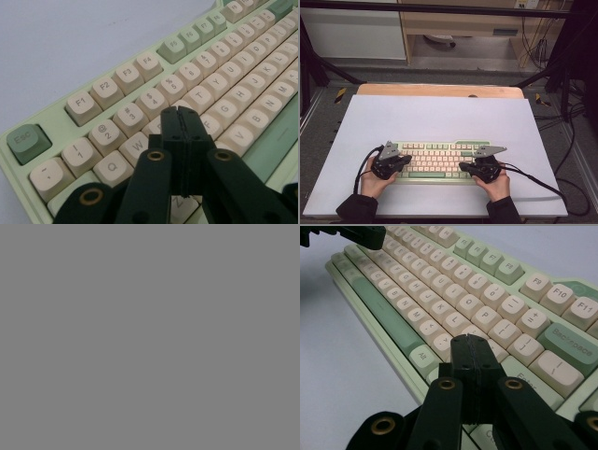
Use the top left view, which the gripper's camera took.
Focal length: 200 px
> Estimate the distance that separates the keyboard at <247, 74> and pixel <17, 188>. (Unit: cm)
17.7
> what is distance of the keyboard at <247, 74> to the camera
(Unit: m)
0.164
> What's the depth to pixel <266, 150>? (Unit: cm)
12.2
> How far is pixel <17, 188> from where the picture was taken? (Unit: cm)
11.3
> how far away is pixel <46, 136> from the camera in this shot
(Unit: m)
0.129
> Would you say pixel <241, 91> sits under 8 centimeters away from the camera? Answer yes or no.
no
